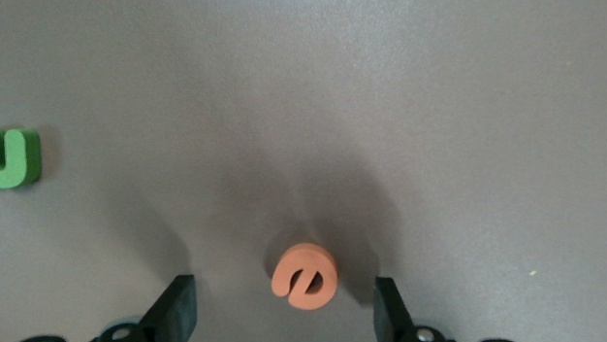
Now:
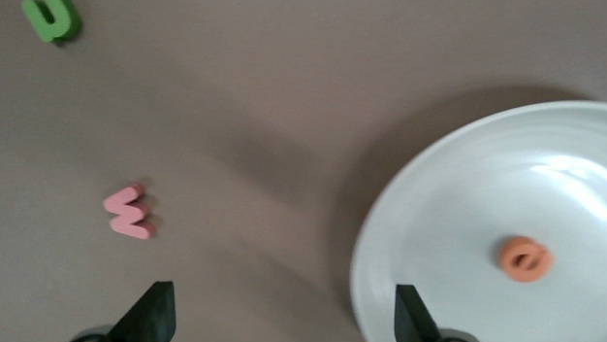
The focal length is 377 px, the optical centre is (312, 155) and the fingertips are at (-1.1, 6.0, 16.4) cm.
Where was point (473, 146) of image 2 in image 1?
out of view
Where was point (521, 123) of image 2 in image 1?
out of view
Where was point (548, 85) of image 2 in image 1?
out of view
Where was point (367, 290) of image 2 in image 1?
out of view
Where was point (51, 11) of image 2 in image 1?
[9, 154]
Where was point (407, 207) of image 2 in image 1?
out of view
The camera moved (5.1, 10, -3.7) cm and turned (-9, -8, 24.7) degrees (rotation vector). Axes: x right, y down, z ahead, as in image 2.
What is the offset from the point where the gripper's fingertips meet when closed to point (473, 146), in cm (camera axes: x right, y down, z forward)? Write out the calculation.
Same point in image 1: out of view, so can't triangulate
Estimated depth ~ 19.7 cm
Right of the camera = (x - centre x) * depth / focal length = (473 - 312) * 19.7 / 377 = 8.4 cm
Down from the camera = (y - centre y) * depth / focal length = (146 - 155) * 19.7 / 377 = -0.5 cm
From the fingertips = (right, down, depth) - fingertips = (8.4, -0.5, 19.7) - (-1.1, 6.0, 16.4) = (9.5, -6.5, 3.3) cm
Would the fingertips close on that exact spot? no
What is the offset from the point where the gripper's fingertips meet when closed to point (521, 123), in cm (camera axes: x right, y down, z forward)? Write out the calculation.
Same point in image 1: out of view, so can't triangulate
Estimated depth ~ 18.7 cm
Right of the camera = (x - centre x) * depth / focal length = (521 - 312) * 18.7 / 377 = 10.4 cm
Down from the camera = (y - centre y) * depth / focal length = (123 - 155) * 18.7 / 377 = -1.6 cm
From the fingertips = (right, down, depth) - fingertips = (10.4, -1.6, 18.7) - (-1.1, 6.0, 16.4) = (11.5, -7.6, 2.3) cm
Would the fingertips close on that exact spot? no
